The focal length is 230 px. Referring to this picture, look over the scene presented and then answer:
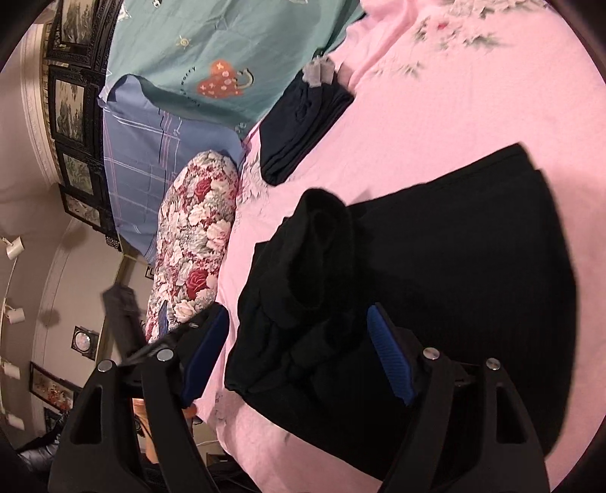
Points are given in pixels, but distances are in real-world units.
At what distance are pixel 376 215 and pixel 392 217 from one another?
17 millimetres

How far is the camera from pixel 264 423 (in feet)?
0.627

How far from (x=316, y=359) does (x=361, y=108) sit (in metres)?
0.305

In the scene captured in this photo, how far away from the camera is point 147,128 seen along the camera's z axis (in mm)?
635

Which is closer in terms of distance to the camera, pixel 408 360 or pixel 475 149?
pixel 408 360

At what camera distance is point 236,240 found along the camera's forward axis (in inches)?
21.82

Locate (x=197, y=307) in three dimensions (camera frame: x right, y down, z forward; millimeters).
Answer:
(-255, 150, 525)

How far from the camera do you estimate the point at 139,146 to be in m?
0.708

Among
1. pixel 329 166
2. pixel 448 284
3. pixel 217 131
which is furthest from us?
pixel 217 131

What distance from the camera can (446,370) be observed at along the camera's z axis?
0.061 metres

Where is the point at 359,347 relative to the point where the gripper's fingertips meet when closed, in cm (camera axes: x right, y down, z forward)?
(4.0, 3.5, 2.1)

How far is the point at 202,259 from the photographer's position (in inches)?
22.34

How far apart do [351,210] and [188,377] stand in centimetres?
19.8

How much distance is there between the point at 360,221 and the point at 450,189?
0.085m

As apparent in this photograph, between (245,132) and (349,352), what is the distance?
76.5 centimetres

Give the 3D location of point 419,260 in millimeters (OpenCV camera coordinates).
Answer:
(77, 9, 137)

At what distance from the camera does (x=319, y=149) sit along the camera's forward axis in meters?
0.339

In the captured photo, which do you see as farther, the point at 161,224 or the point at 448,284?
the point at 161,224

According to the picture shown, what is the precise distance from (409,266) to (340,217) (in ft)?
0.212

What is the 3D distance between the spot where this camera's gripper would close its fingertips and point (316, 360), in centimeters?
5.7

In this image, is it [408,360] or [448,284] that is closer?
[408,360]

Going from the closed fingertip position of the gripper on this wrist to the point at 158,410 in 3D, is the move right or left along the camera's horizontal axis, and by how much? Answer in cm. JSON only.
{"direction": "left", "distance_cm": 4.1}

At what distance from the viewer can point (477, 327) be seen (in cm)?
9.0

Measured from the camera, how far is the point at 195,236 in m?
0.592

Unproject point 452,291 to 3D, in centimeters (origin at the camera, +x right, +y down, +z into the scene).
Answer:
(8.6, 2.6, 11.1)

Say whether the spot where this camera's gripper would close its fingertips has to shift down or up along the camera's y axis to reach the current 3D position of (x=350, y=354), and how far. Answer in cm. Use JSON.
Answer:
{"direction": "down", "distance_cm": 4.1}

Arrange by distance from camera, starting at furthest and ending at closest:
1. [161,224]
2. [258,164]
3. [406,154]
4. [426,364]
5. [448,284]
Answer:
[161,224]
[258,164]
[406,154]
[448,284]
[426,364]
